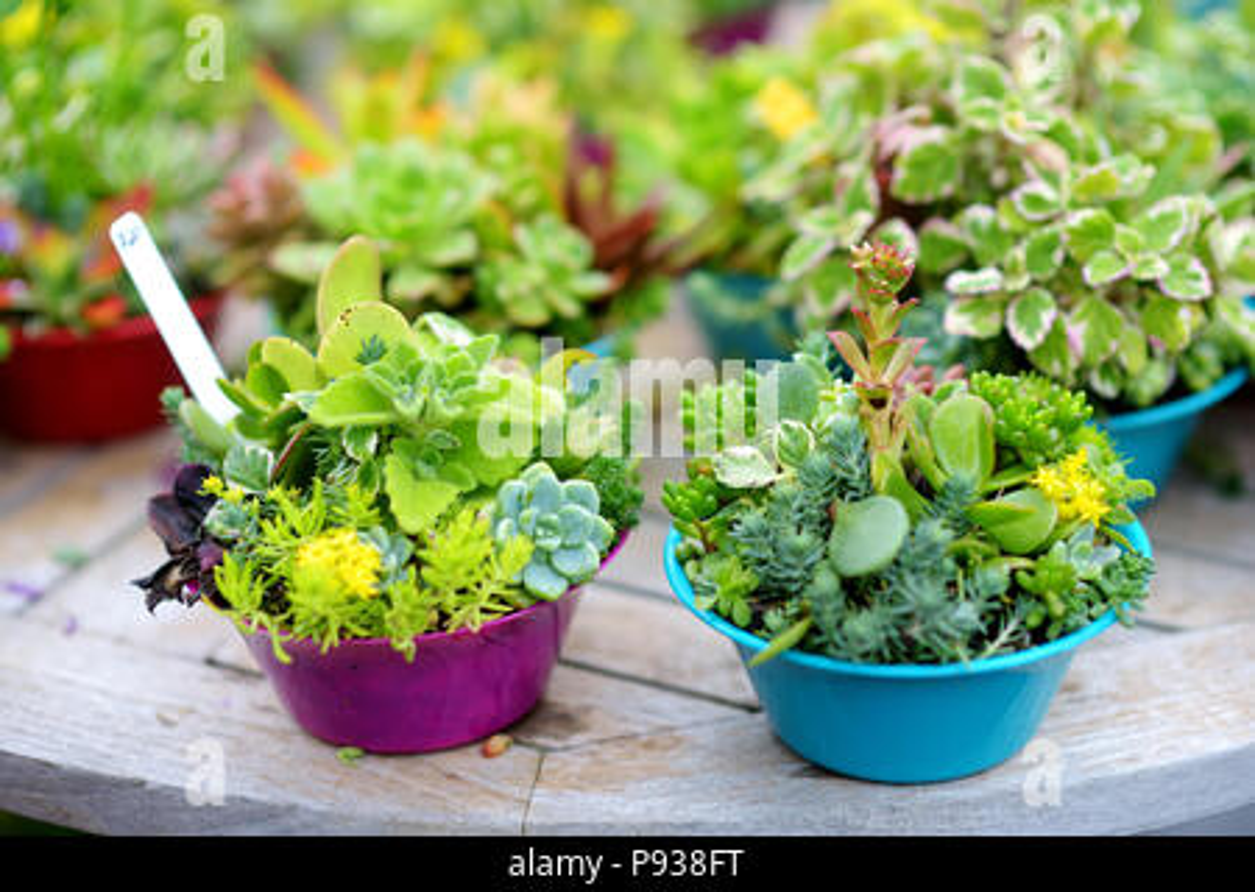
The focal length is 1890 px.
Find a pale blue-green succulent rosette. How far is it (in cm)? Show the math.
Position in the image: (553, 528)
Edges: (528, 469), (578, 583)
Size in the image = √((578 - 528)² + (583 - 469)²) = 124 px
Actual size ≈ 5.2 cm
Distance from the camera = focal length · actual size / size in the image = 1890 · 5.2 / 124 = 79.3 cm
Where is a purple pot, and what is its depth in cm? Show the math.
Position in the image: (422, 684)
Edges: (285, 703), (556, 656)
Size in the image = √((556 - 285)² + (703 - 656)²) = 275 px
Actual size ≈ 11.9 cm
Distance from the camera = focal length · actual size / size in the image = 1890 · 11.9 / 275 = 81.8 cm
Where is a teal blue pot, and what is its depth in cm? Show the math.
Position in the image: (904, 698)
Edges: (754, 687), (1050, 703)
Size in the image = √((1050 - 754)² + (703 - 687)²) = 296 px
Actual size ≈ 12.2 cm
Distance from the camera = focal length · actual size / size in the image = 1890 · 12.2 / 296 = 77.9 cm
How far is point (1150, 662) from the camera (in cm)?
88.5
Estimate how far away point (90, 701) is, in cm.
88.1
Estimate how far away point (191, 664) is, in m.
0.917
